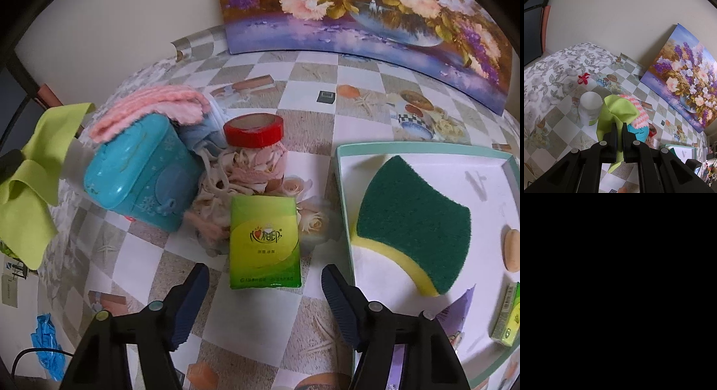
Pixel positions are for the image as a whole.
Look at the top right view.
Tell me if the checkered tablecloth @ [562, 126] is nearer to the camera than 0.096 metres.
No
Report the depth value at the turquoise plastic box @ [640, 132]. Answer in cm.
20.0 centimetres
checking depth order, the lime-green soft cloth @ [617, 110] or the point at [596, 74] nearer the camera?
The lime-green soft cloth @ [617, 110]
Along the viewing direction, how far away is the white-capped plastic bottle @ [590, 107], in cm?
17.9 centimetres
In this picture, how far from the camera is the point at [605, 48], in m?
0.561 metres
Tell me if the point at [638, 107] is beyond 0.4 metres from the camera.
No
